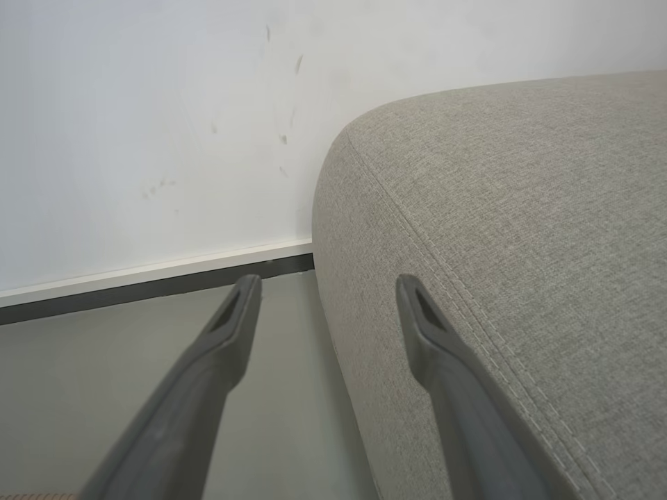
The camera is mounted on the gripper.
1. Check which of the point at (205, 171) and the point at (391, 457) is farther from the camera.
the point at (205, 171)
2. Where along the depth axis is the point at (522, 328), counting from the camera? Report lengths in centimeters.
approximately 13.3 centimeters
3. Range to the point at (153, 280)? Report lengths in centimeters.
approximately 55.4 centimeters
4. Which of the point at (618, 110) and the point at (82, 211) is the camera farther from?
the point at (82, 211)
